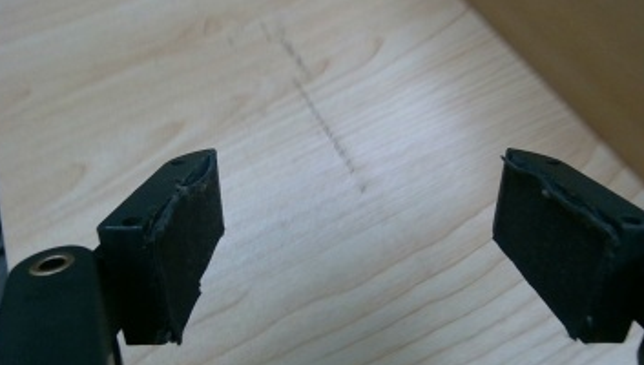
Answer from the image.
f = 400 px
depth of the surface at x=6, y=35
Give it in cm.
~24.0 cm

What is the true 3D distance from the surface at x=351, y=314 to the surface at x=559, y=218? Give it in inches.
~3.7 in

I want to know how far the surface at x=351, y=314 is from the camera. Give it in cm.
~15.5 cm

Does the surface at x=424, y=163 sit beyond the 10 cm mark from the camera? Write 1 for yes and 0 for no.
1

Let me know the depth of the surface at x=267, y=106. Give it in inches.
~8.0 in

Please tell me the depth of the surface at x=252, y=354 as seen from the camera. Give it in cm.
~15.0 cm

